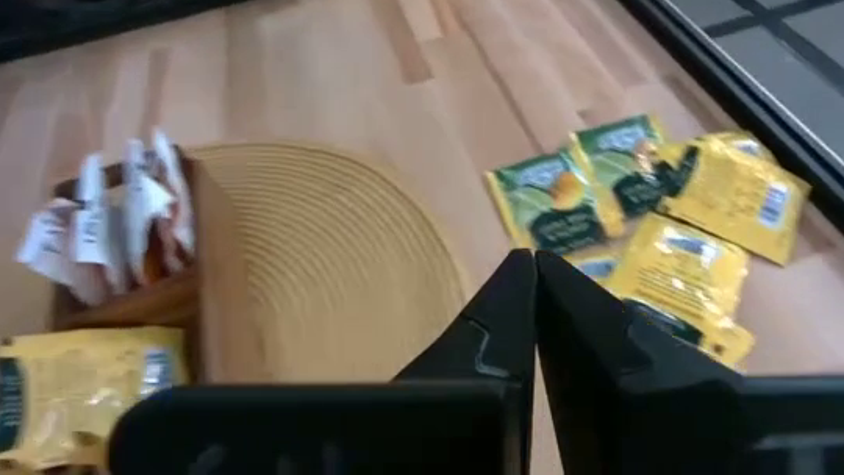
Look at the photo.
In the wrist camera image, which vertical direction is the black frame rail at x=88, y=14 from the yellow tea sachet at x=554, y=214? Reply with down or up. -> up
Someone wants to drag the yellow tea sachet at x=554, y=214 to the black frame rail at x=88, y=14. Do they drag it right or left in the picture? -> left
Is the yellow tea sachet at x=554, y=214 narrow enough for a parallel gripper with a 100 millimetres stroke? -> Yep.
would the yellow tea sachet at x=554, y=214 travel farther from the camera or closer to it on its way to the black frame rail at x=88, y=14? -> farther
